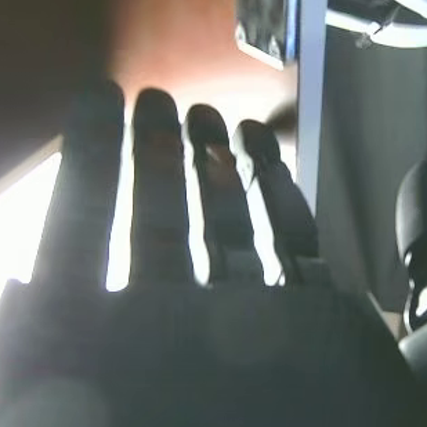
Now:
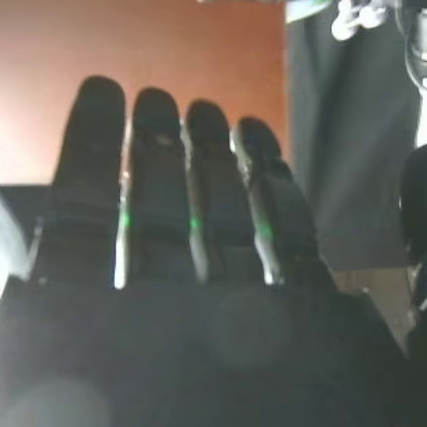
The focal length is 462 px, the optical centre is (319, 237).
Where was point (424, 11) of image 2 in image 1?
out of view
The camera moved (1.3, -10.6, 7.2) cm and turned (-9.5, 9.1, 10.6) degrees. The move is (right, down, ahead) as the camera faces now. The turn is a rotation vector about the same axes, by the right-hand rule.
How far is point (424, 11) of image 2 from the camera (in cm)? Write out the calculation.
Same point in image 1: out of view, so can't triangulate
Depth ≈ 37.2 cm
